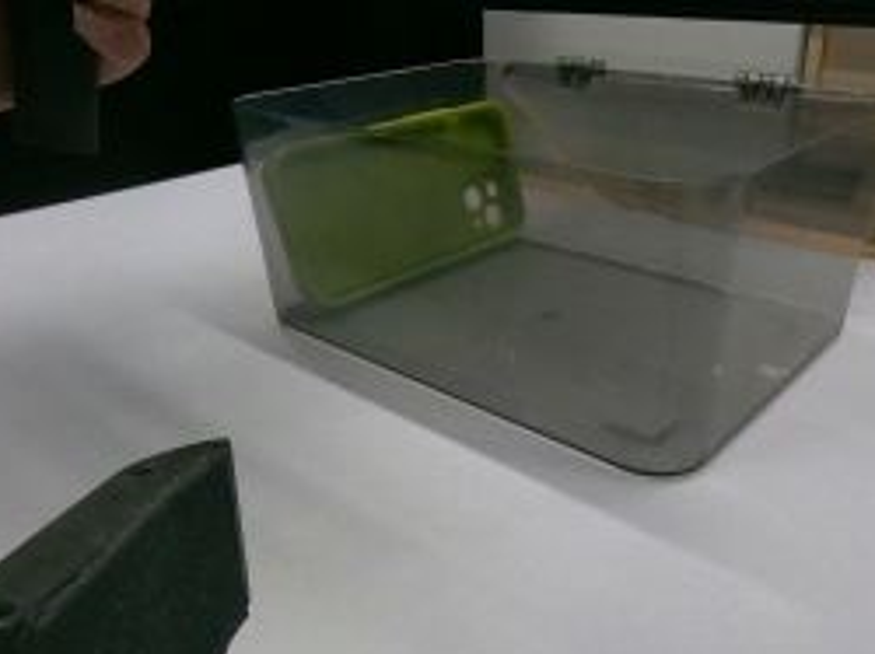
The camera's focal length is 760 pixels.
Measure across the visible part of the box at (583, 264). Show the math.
Actual size ≈ 25.4 cm
Edges: (264, 240), (853, 286)
Apparent size = √((853 - 264)² + (286 - 240)²) = 591 px
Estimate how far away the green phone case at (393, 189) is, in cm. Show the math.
Actual size ≈ 5.4 cm
Edges: (378, 126), (416, 279)
Apparent size = √((416 - 378)² + (279 - 126)²) = 158 px
Depth = focal length × actual size / apparent size = 760 × 5.4 / 158 = 26.0 cm
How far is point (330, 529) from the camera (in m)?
0.24
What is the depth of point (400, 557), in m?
0.22
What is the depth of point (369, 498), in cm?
24.9
